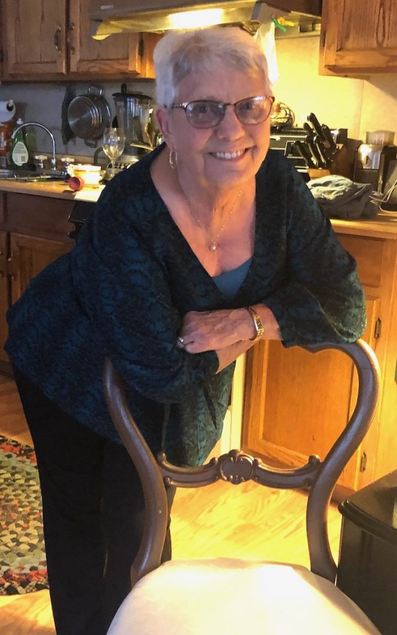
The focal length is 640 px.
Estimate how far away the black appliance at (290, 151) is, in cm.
236.7
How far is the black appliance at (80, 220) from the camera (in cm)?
238.5
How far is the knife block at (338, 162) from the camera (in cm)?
226.6
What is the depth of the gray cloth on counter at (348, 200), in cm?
184.5
